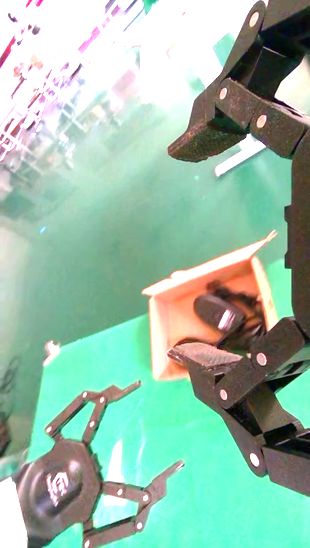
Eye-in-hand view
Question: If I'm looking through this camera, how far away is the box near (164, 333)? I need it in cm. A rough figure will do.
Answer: Approx. 63cm.

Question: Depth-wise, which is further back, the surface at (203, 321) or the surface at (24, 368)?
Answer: The surface at (24, 368).

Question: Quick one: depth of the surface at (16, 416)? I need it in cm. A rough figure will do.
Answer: Approx. 229cm.

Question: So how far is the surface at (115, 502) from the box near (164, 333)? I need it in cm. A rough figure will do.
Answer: Approx. 34cm.

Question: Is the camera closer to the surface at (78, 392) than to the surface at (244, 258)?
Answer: No.

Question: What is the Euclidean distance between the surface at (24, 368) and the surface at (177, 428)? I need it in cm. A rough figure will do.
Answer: Approx. 241cm.

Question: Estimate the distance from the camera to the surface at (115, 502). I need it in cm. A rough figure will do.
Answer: Approx. 55cm.

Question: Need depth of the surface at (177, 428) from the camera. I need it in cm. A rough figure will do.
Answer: Approx. 53cm.

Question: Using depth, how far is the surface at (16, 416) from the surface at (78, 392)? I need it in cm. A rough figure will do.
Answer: Approx. 200cm.

